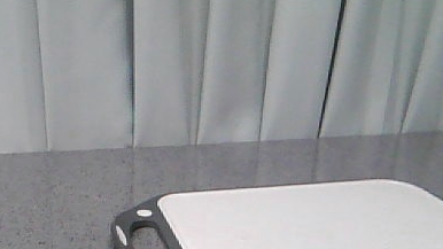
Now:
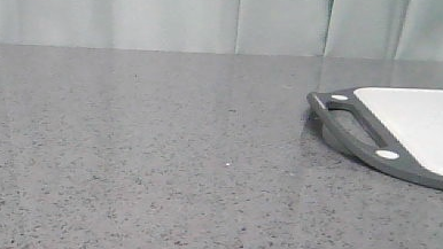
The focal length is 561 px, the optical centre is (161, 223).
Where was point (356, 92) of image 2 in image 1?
[159, 203]
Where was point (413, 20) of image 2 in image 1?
[208, 108]
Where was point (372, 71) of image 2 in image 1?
[177, 164]
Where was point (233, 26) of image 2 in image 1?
[42, 126]
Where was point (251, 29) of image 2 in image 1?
[61, 127]
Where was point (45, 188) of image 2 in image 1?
out of view
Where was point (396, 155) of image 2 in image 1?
out of view
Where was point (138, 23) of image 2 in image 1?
out of view
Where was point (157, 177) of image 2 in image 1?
out of view
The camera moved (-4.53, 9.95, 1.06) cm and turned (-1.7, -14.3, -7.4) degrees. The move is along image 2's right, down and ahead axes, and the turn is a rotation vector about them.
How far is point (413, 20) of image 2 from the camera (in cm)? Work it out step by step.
In image 1: (208, 108)
Lens distortion: small
Corrected for the turn = (208, 108) rotated by (1.7, 14.3, 7.4) degrees = (373, 100)
Parallax in y = 100 - 20 = 80 px
Pixels from centre = 100 - 223 = -123 px
Depth = (focal length * move down - pixels from centre * move ahead) / parallax = (561 * 9.95 - (-123) * 1.06) / 80 = (5581.95 - (-130.38)) / 80 = 5712.33 / 80 = 71.4 cm
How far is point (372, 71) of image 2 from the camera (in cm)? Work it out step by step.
In image 1: (177, 164)
Lens distortion: small
Corrected for the turn = (177, 164) rotated by (1.7, 14.3, 7.4) degrees = (330, 156)
Parallax in y = 156 - 71 = 85 px
Pixels from centre = 156 - 223 = -67 px
Depth = (focal length * move down - pixels from centre * move ahead) / parallax = (561 * 9.95 - (-67) * 1.06) / 85 = (5581.95 - (-71.02)) / 85 = 5652.97 / 85 = 66.5 cm
